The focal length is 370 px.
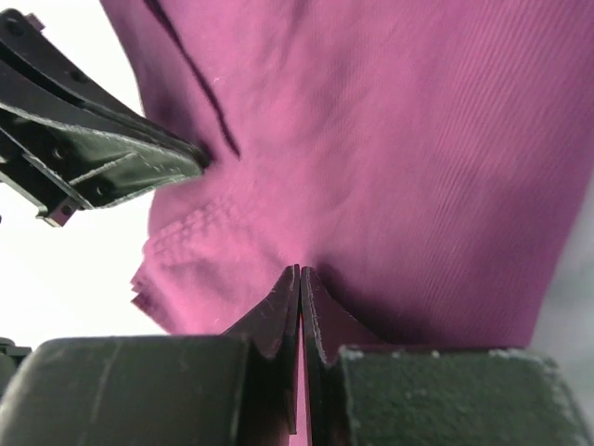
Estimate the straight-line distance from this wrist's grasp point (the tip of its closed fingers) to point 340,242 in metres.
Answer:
0.030

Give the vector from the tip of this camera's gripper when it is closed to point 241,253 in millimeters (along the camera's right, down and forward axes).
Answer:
(-31, -5, 41)

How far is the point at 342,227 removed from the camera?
4.89 inches

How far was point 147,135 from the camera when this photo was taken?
19.0 cm

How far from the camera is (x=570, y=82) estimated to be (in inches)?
2.60

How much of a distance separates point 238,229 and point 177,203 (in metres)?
0.070

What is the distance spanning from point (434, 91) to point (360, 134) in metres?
0.028

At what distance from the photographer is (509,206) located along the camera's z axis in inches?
3.18

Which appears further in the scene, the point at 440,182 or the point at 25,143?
the point at 25,143

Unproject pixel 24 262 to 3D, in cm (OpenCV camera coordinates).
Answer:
(-53.8, 6.5, 69.3)

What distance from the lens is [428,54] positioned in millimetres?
86

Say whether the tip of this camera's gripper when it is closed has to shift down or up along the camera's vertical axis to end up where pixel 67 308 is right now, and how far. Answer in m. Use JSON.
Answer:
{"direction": "down", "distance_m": 0.143}

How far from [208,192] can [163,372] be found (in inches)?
7.30

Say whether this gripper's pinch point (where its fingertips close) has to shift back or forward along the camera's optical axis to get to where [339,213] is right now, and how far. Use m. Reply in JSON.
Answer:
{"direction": "back", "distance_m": 0.025}

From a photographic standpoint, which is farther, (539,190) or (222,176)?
(222,176)

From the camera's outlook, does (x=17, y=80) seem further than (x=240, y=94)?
Yes

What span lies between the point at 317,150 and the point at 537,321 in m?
0.081

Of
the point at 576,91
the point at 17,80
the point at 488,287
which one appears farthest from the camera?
the point at 17,80

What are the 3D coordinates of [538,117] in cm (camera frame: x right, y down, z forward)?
(4.6, -2.2, 7.1)

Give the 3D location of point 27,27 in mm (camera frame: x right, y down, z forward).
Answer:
(-142, -103, 185)

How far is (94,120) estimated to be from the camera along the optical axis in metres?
0.183

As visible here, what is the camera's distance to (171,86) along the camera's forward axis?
0.204 metres

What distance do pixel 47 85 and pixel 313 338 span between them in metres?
0.196

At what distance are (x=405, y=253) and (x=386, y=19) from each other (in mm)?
62

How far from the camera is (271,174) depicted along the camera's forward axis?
15.0 cm

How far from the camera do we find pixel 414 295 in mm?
106

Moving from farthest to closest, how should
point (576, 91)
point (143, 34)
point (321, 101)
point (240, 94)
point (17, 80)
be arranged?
point (143, 34) > point (17, 80) > point (240, 94) > point (321, 101) > point (576, 91)
